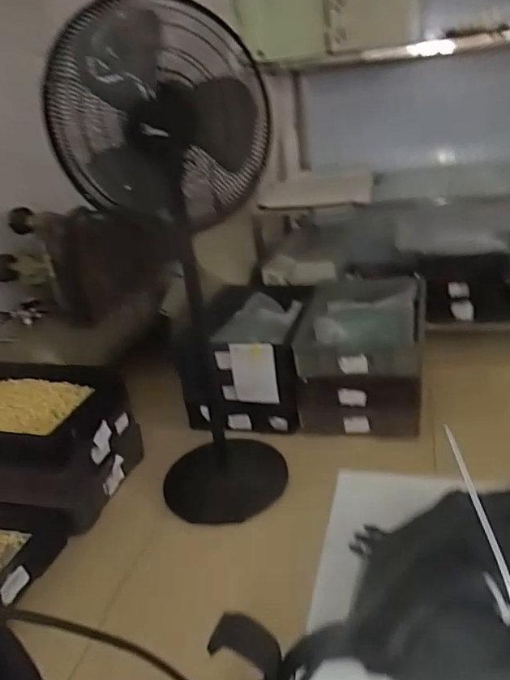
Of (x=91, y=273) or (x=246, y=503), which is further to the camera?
(x=91, y=273)

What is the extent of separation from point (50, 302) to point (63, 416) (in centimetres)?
48.9

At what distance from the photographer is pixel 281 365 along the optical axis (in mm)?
1738

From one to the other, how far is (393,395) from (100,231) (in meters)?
1.203

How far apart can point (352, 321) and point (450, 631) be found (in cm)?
187.2

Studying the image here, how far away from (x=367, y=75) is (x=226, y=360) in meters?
1.707

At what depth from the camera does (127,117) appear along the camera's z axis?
105.3 centimetres

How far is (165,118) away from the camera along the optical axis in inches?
41.45

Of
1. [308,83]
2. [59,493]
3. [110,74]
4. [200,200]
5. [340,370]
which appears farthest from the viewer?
[308,83]

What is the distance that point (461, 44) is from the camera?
1.886m

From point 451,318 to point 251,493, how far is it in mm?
1222

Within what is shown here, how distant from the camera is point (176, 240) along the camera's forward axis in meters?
2.029

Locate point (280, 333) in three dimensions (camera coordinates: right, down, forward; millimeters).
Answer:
(101, -24, 2110)

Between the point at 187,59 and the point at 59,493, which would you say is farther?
the point at 59,493

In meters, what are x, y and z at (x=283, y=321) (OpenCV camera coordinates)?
(0.114, -0.072, 2.119)

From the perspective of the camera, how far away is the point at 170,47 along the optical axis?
103.2 cm

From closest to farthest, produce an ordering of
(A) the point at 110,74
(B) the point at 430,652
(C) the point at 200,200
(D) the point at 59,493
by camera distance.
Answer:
1. (B) the point at 430,652
2. (A) the point at 110,74
3. (C) the point at 200,200
4. (D) the point at 59,493

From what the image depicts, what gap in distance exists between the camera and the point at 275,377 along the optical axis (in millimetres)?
1752

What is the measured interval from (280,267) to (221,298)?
27.1 cm

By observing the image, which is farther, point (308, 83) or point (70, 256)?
point (308, 83)

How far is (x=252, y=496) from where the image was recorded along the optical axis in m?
1.499

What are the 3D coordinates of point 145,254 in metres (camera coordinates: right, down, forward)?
(-0.409, -0.321, 2.041)

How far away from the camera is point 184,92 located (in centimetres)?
107.9
